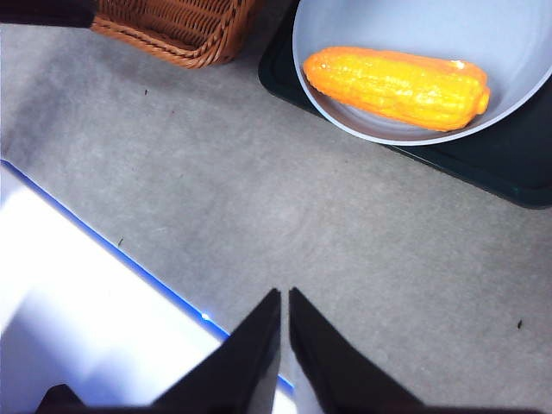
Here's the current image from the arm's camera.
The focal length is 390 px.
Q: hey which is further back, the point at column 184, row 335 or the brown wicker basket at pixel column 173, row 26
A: The brown wicker basket at pixel column 173, row 26.
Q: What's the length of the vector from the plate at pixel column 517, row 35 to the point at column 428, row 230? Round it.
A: 16 centimetres.
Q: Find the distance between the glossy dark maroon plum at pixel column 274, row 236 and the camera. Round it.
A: Not in view.
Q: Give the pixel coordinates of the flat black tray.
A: column 483, row 172
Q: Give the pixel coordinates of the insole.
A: No insole in view.
